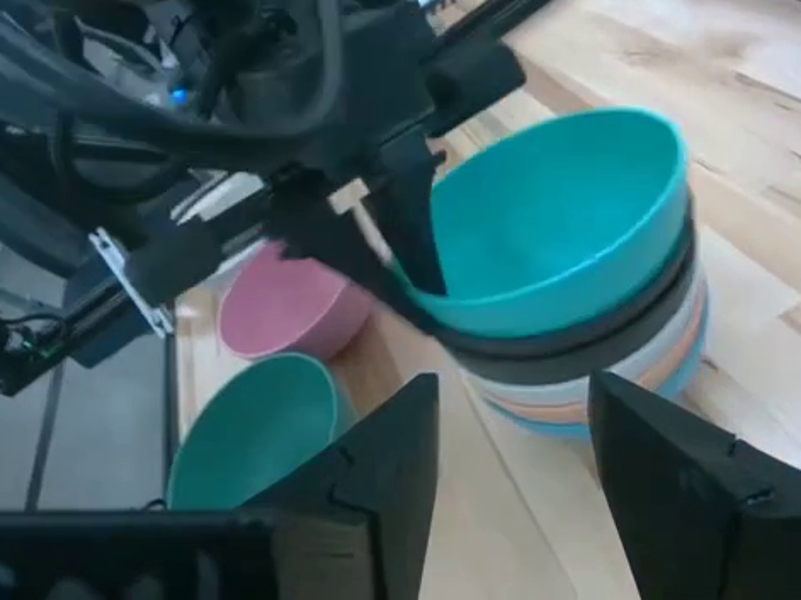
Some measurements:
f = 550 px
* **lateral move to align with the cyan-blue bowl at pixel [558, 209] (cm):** right 4.7
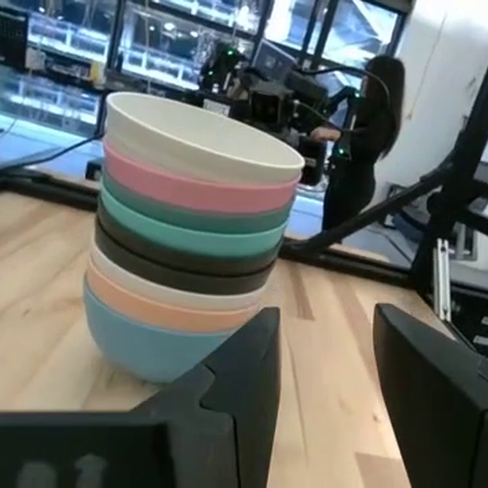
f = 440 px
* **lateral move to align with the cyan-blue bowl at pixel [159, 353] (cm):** left 10.5
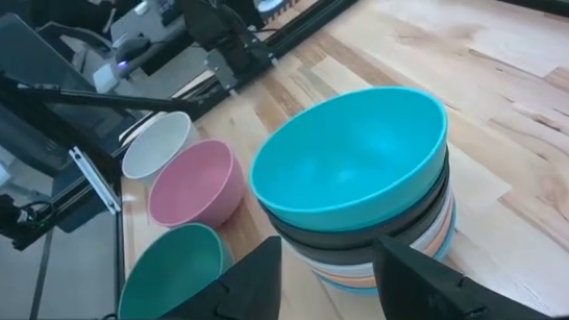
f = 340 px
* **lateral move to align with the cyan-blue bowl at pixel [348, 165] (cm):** right 4.1
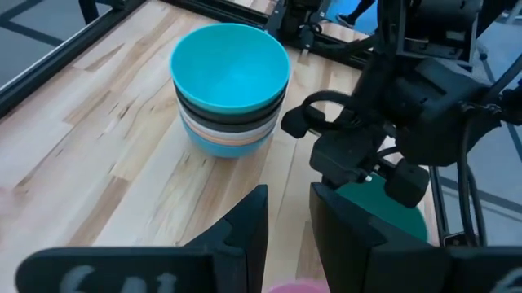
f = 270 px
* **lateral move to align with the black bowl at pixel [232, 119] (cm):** left 4.7
